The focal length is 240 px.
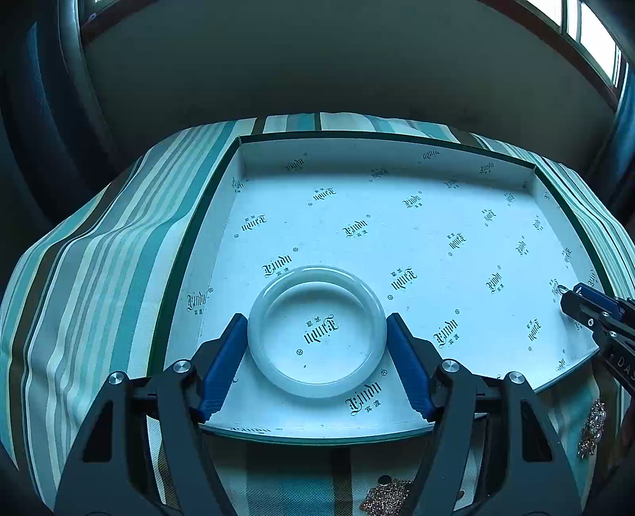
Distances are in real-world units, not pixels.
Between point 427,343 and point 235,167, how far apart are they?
190mm

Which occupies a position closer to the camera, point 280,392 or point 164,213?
point 280,392

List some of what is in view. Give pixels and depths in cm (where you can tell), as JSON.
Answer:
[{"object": "white printed box lid", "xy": [397, 222], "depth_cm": 17.1}, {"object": "brooch", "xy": [593, 427]}, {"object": "white jade-like bangle", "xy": [318, 332]}]

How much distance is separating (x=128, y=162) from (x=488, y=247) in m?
0.89

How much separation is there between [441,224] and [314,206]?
0.328 ft

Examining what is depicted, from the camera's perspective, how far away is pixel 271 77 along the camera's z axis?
450 mm

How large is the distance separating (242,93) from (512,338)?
654mm

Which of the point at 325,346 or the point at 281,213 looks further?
the point at 281,213

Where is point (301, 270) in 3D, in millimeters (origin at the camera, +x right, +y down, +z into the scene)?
(-9, 7, 133)

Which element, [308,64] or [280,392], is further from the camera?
[308,64]

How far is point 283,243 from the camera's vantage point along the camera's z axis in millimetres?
160

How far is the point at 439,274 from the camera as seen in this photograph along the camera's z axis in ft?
0.47

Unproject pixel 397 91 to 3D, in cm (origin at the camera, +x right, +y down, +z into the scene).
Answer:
(19.8, -41.2, 48.2)

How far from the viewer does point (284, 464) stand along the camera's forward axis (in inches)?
3.28

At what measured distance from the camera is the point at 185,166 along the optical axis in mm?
260

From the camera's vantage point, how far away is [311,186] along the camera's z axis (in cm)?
19.6

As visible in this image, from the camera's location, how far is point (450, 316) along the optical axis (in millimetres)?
126

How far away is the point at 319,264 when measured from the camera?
0.490ft
